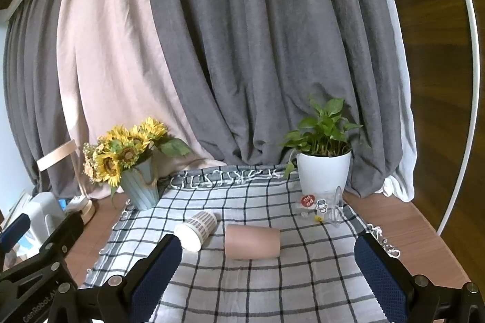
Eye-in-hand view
Query: Report the longest visible dimension of the plain pink cup at column 244, row 242.
Result: A ruler laid along the plain pink cup at column 244, row 242 would read about 10.5cm.
Query: Estimate the distance from the camera to the white potted plant at column 332, row 154.
Result: In camera coordinates, the white potted plant at column 332, row 154 has a depth of 50.0cm.
Query: How far into the scene is the plain pink cup at column 244, row 242, counting from the camera?
Result: The plain pink cup at column 244, row 242 has a depth from the camera of 38.3cm.
Query: depth from camera for the checked cloth at column 302, row 317
Result: In this image, the depth of the checked cloth at column 302, row 317 is roughly 28.6cm.
